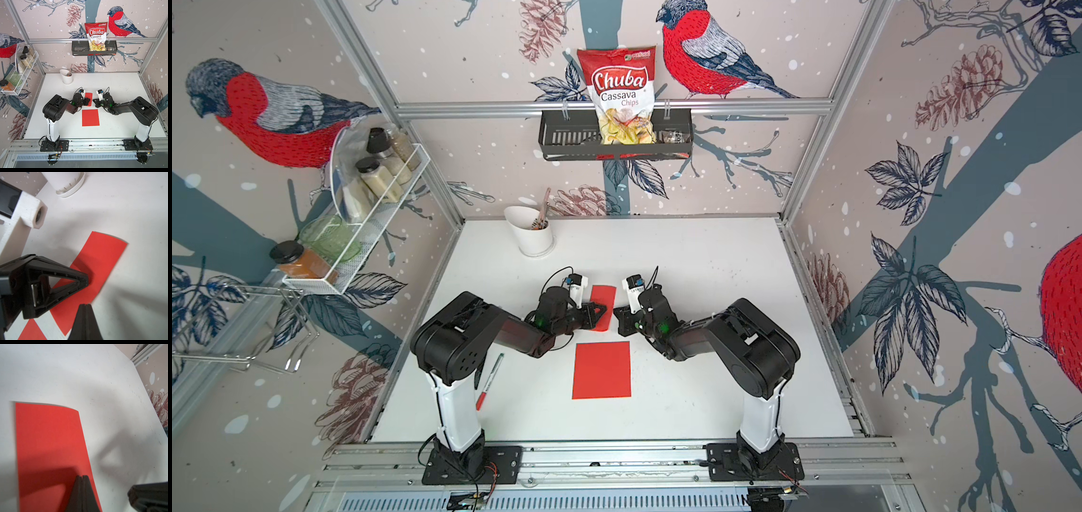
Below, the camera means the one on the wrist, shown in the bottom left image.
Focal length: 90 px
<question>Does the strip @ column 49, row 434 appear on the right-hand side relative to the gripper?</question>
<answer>no</answer>
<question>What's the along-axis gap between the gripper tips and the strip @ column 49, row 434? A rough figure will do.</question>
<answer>Still 2 cm.</answer>
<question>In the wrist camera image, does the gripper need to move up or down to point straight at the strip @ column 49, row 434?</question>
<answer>Looks like up.</answer>
